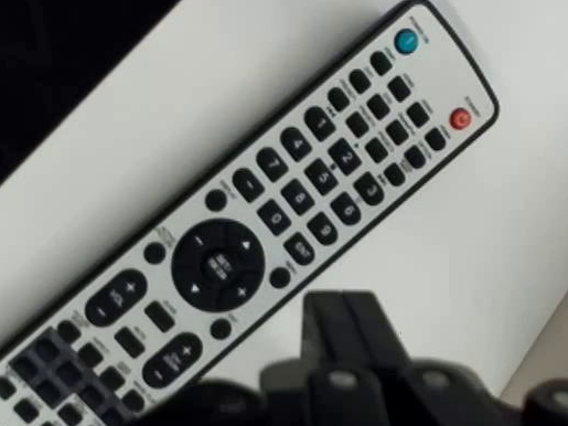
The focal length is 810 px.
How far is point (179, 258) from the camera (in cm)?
25.2
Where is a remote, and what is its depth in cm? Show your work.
Pixel: (250, 200)
Opposite edges: (173, 206), (268, 317)
Size in pixels = √((268 − 173)² + (317 − 206)²) = 146 px
True size ≈ 4.7 cm
Depth = focal length × true size / size in pixels = 810 × 4.7 / 146 = 26.1 cm
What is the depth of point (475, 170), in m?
0.29
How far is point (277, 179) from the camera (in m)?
0.25
